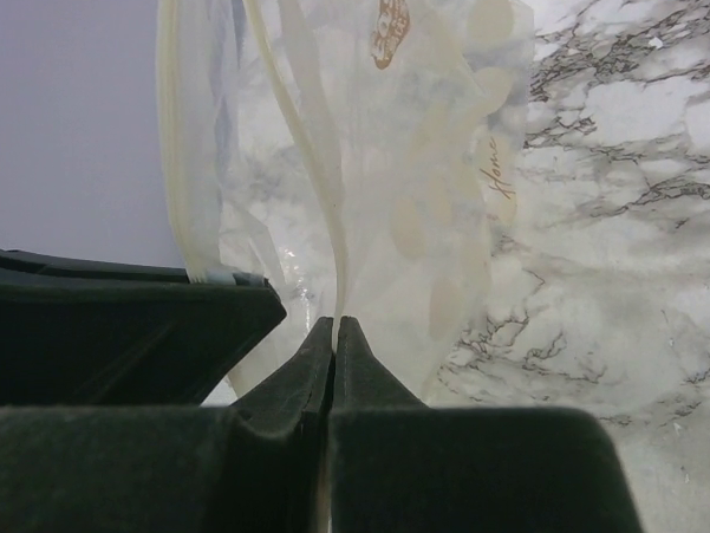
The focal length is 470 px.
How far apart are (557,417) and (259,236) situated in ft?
1.621

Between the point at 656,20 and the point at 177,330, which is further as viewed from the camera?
the point at 656,20

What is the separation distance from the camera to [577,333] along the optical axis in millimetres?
288

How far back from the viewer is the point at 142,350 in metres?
0.129

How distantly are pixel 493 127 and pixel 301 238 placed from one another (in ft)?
0.717

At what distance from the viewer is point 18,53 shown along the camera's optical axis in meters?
0.475

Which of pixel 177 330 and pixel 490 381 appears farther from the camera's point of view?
pixel 490 381

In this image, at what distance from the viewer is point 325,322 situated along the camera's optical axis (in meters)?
0.140

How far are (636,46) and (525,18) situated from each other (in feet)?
0.279

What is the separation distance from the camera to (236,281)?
15.4 cm

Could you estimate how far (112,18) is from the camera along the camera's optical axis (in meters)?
0.539

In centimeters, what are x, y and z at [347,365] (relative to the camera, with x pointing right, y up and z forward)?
(-0.2, -2.2, 10.2)

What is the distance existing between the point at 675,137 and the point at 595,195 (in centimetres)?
5.2

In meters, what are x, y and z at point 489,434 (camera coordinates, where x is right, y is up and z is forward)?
(0.010, -0.012, 0.033)

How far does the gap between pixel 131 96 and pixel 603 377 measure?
0.570 m

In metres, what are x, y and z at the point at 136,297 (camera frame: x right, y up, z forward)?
(-0.059, -0.008, 0.126)

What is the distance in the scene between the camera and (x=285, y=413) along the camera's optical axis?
0.252 ft

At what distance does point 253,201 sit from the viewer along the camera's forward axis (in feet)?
1.771

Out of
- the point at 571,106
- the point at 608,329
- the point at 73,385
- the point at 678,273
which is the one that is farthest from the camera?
the point at 571,106

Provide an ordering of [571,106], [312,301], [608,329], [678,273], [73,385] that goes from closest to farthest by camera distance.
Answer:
[73,385] < [678,273] < [608,329] < [571,106] < [312,301]

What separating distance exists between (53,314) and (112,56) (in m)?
0.538

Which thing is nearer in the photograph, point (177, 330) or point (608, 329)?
point (177, 330)

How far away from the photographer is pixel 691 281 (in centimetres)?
25.2
